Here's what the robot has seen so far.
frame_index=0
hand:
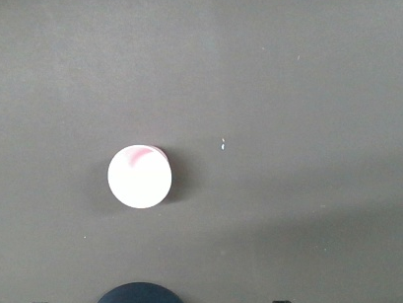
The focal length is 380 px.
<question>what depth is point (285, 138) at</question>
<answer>52.4 centimeters.</answer>
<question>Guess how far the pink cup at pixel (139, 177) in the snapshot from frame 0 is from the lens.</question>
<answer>46.5 centimeters.</answer>
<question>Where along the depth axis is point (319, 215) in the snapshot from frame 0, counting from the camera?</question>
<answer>53.9 centimeters.</answer>
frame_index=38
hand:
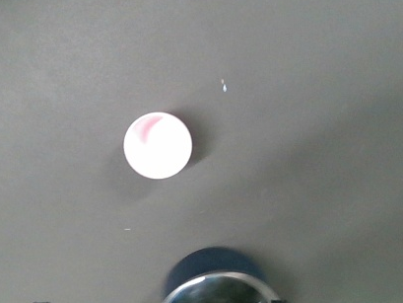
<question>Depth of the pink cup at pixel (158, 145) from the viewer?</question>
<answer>45.3 centimeters.</answer>
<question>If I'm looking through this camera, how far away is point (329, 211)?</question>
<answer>55.4 centimeters.</answer>
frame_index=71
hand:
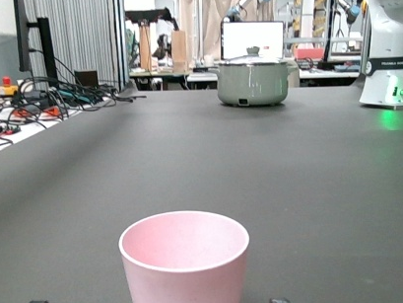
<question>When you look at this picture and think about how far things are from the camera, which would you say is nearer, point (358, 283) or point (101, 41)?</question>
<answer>Point (358, 283).</answer>
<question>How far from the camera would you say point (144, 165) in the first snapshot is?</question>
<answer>46.6 centimeters.</answer>
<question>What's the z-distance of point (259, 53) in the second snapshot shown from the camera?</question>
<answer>50.5 centimeters.</answer>
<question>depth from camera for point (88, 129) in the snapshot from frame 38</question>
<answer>50.9 centimeters.</answer>
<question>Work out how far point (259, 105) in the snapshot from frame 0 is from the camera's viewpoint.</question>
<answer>51.8 centimeters.</answer>
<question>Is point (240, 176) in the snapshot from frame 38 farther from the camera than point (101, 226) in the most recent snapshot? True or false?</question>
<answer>True.</answer>
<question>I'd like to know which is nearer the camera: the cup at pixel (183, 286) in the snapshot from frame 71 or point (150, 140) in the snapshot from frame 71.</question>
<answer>The cup at pixel (183, 286) in the snapshot from frame 71.</answer>
